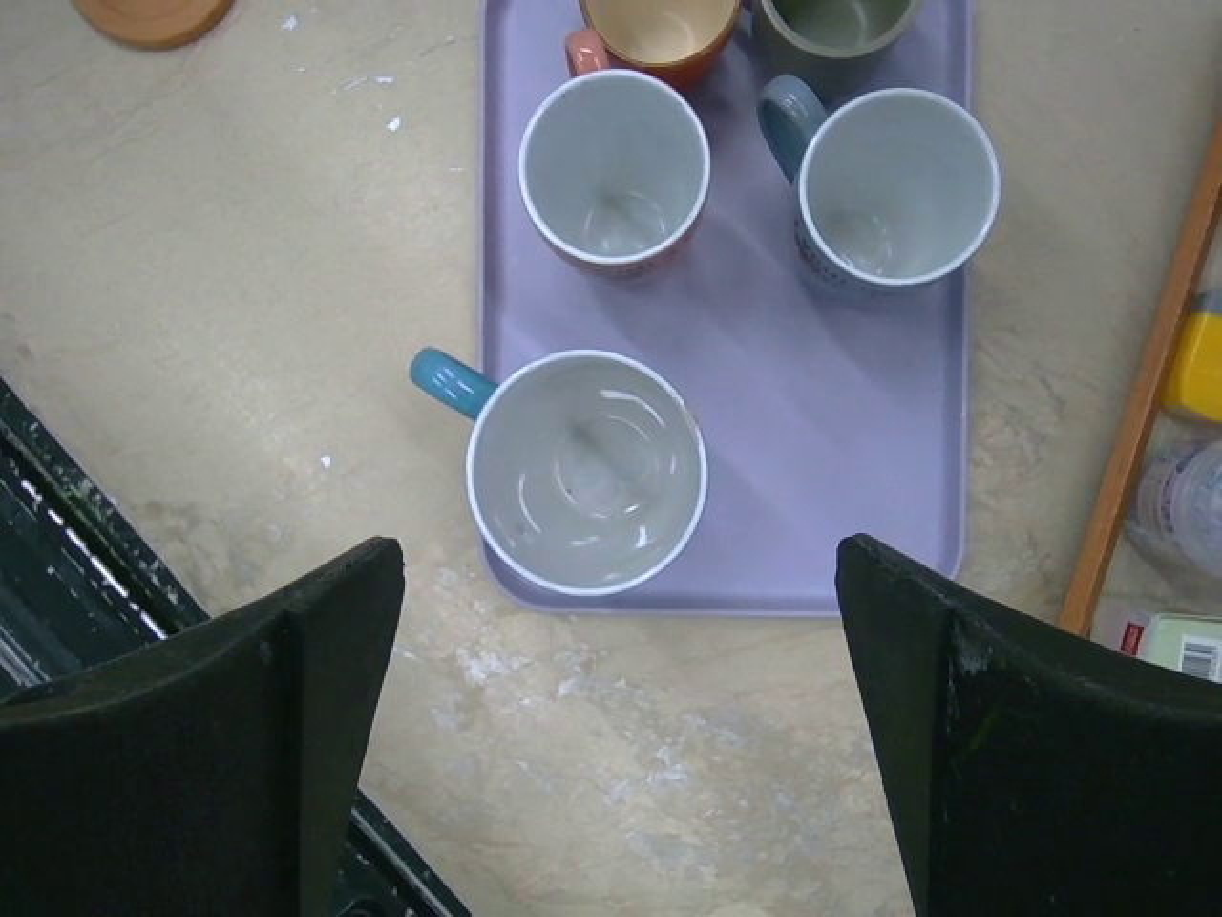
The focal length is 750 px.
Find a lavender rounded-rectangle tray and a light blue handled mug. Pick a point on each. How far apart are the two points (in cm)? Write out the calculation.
Lavender rounded-rectangle tray: pixel (829, 405), depth ≈ 34.8 cm
Light blue handled mug: pixel (587, 463), depth ≈ 34.7 cm
Offset in the image plane ≈ 11.6 cm
Depth offset = 34.8 - 34.7 = 0.1 cm
Total distance = √(offset in the image plane² + depth offset²) = √(11.6² + 0.1²) = 11.6 cm
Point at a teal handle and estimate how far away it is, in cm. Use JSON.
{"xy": [443, 377], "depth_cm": 26.6}
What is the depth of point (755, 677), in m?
0.356
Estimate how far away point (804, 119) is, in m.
0.277
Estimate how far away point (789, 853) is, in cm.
35.8
